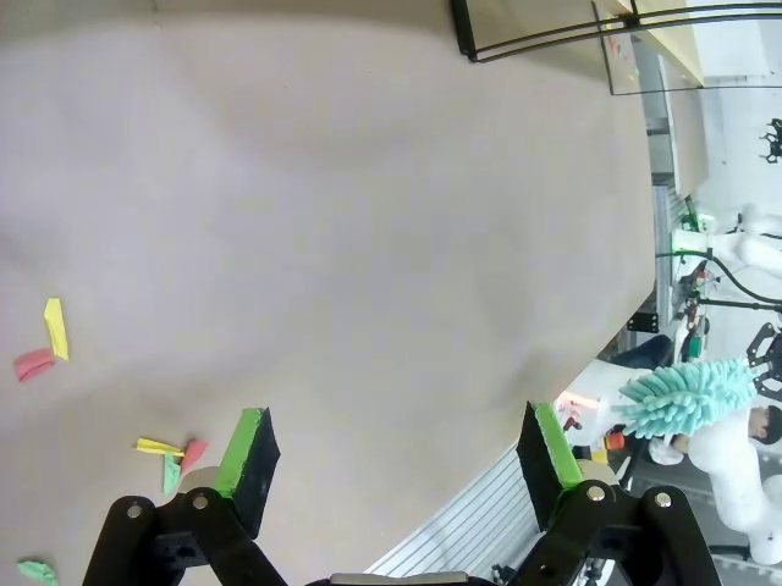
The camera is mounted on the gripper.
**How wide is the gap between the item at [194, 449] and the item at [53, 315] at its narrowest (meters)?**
0.084

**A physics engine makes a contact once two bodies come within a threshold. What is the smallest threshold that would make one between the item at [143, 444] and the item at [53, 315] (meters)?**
0.059

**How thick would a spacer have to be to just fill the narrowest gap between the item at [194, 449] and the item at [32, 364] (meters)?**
0.089

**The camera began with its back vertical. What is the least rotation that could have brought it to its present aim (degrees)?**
47

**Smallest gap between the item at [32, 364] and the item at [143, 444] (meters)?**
0.063

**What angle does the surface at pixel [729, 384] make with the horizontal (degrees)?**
33

